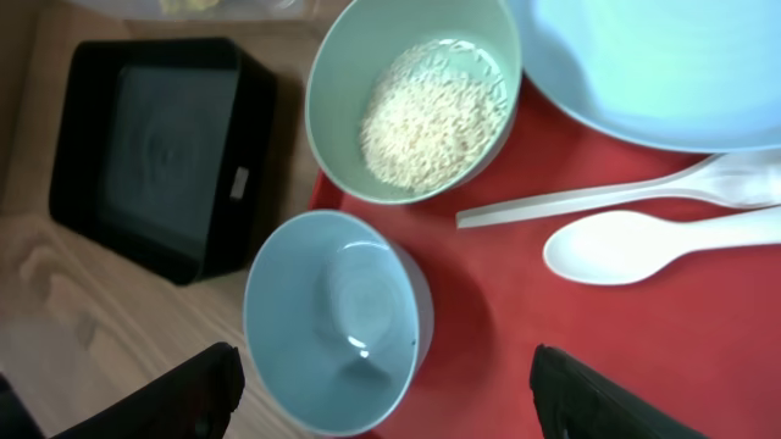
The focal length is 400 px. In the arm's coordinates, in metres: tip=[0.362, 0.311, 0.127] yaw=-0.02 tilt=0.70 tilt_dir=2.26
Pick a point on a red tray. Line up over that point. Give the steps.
Red tray: at (513, 329)
Where the gripper would land: (505, 302)
Error right in the picture: about 0.003 m
Error up in the picture: about -0.014 m
Picture right, in the arm's axes = (cos(yaw), sin(yaw)) = (cos(-0.02), sin(-0.02)) = (1.000, -0.020)
Picture up, in the arm's axes = (-sin(yaw), cos(yaw)) = (0.020, 1.000)
Move = error right * picture right + error up * picture up = 0.003 * (1.000, -0.020) + (-0.014) * (0.020, 1.000) = (0.003, -0.014) m
Goal = tip + move = (0.362, 0.311) + (0.003, -0.014) = (0.365, 0.297) m
Length of the move = sqrt(0.003^2 + (-0.014)^2) = 0.014 m
Lined up already (within 0.02 m)? 0.014 < 0.02, so yes
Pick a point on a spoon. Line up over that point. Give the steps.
Spoon: at (646, 244)
Where the gripper would land: (505, 302)
Error right in the picture: about 0.063 m
Error up in the picture: about 0.030 m
Picture right, in the arm's axes = (cos(yaw), sin(yaw)) = (cos(-0.02), sin(-0.02)) = (1.000, -0.020)
Picture up, in the arm's axes = (-sin(yaw), cos(yaw)) = (0.020, 1.000)
Move = error right * picture right + error up * picture up = 0.063 * (1.000, -0.020) + 0.030 * (0.020, 1.000) = (0.064, 0.029) m
Goal = tip + move = (0.362, 0.311) + (0.064, 0.029) = (0.426, 0.340) m
Length of the move = sqrt(0.064^2 + 0.029^2) = 0.070 m
Lined up already (within 0.02 m)? 0.070 >= 0.02, so no
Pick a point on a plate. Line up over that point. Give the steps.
Plate: at (660, 67)
Where the gripper would land: (505, 302)
Error right in the picture: about 0.073 m
Error up in the picture: about 0.112 m
Picture right, in the arm's axes = (cos(yaw), sin(yaw)) = (cos(-0.02), sin(-0.02)) = (1.000, -0.020)
Picture up, in the arm's axes = (-sin(yaw), cos(yaw)) = (0.020, 1.000)
Move = error right * picture right + error up * picture up = 0.073 * (1.000, -0.020) + 0.112 * (0.020, 1.000) = (0.075, 0.111) m
Goal = tip + move = (0.362, 0.311) + (0.075, 0.111) = (0.437, 0.422) m
Length of the move = sqrt(0.075^2 + 0.111^2) = 0.134 m
Lined up already (within 0.02 m)? 0.134 >= 0.02, so no
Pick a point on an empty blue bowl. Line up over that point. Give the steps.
Empty blue bowl: at (332, 320)
Where the gripper would land: (505, 302)
Error right in the picture: about -0.114 m
Error up in the picture: about -0.019 m
Picture right, in the arm's axes = (cos(yaw), sin(yaw)) = (cos(-0.02), sin(-0.02)) = (1.000, -0.020)
Picture up, in the arm's axes = (-sin(yaw), cos(yaw)) = (0.020, 1.000)
Move = error right * picture right + error up * picture up = -0.114 * (1.000, -0.020) + (-0.019) * (0.020, 1.000) = (-0.114, -0.017) m
Goal = tip + move = (0.362, 0.311) + (-0.114, -0.017) = (0.248, 0.294) m
Length of the move = sqrt((-0.114)^2 + (-0.017)^2) = 0.115 m
Lined up already (within 0.02 m)? 0.115 >= 0.02, so no
